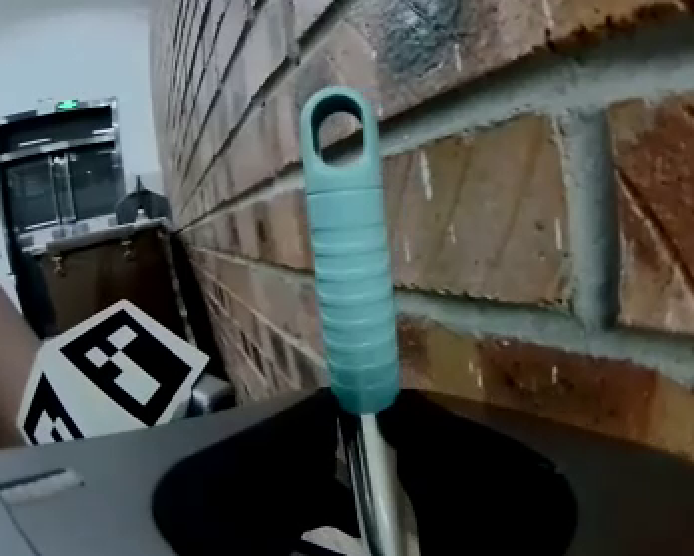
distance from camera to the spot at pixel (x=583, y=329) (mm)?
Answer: ~61 mm.
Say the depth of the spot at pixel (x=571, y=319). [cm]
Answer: ~6.4 cm.
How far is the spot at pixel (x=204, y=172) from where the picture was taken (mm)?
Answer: ~428 mm.
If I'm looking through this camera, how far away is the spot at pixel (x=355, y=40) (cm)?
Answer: ~9.4 cm.
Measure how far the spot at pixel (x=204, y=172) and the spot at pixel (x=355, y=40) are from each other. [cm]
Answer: ~40.9 cm.
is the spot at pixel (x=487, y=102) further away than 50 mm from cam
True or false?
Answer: True.
